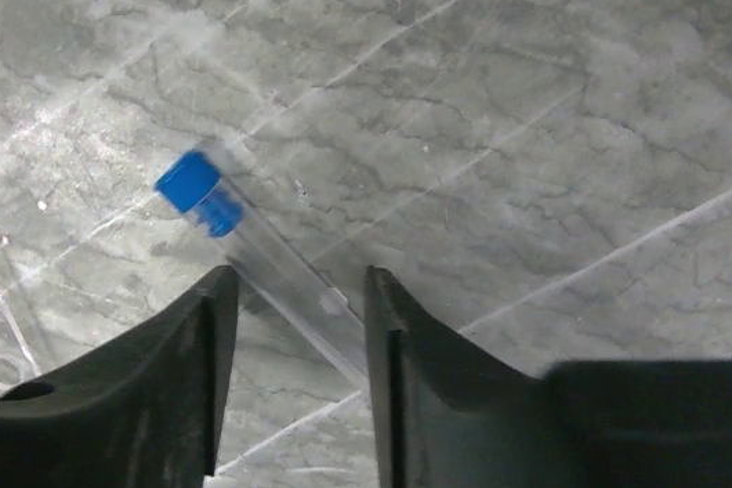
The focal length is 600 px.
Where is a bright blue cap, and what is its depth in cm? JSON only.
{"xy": [189, 180], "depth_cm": 14.0}
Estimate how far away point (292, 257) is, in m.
0.150
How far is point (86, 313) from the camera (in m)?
0.157
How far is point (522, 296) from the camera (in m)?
0.153
